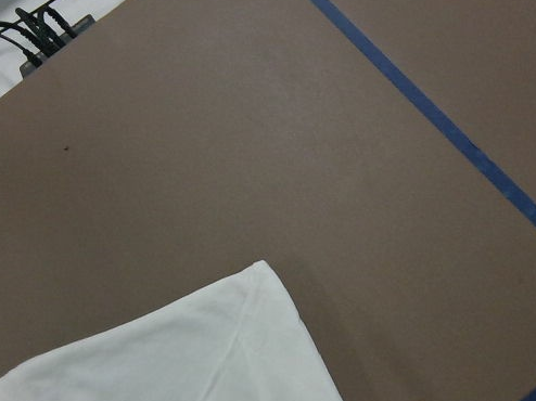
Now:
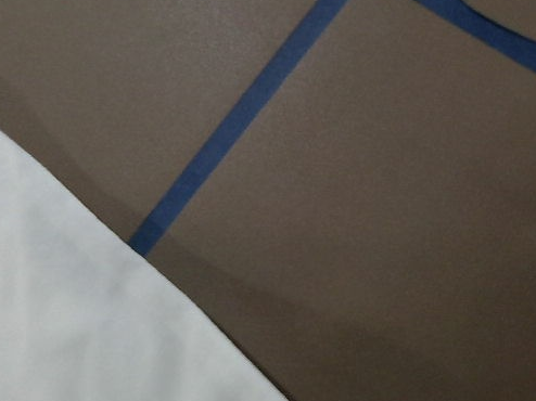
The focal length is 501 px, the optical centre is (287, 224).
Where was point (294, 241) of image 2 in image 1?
out of view
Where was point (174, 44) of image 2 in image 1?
[477, 329]
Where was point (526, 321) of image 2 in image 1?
out of view
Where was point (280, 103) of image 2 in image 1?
out of view
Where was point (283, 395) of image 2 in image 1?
out of view
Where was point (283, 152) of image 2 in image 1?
out of view
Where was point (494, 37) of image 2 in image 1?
out of view
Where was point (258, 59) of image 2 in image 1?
out of view
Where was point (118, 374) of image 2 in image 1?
out of view
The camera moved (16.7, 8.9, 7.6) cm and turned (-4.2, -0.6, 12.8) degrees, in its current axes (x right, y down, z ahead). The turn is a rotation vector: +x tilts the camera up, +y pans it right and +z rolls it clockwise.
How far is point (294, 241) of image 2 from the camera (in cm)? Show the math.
In image 1: out of view, so can't triangulate
Depth ≈ 18.6 cm
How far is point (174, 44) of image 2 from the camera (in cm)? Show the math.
In image 1: (477, 329)
Lens distortion: small
With the camera's turn undone = (477, 329) rotated by (4.2, 0.6, -12.8) degrees = (496, 247)
Parallax in x = 496 - 174 = 322 px
Pixels from centre = 496 - 287 = 209 px
Depth = (focal length · move right - pixels from centre · move ahead) / parallax = (501 · 16.7 - 209 · 7.6) / 322 = (8366.7 - 1588.4) / 322 = 6778.3 / 322 = 21.1 cm
